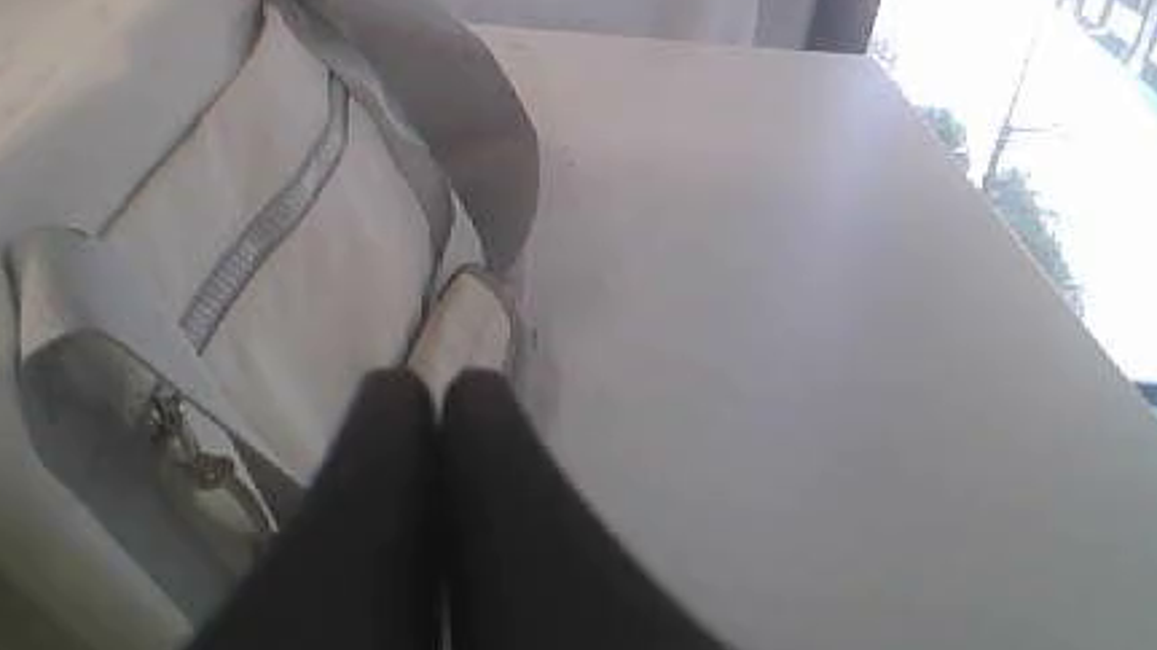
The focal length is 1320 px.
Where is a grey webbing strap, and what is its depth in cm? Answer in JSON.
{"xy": [363, 14], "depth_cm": 43.0}
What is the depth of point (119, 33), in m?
0.33
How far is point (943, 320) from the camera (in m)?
0.53
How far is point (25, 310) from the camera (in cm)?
22.7
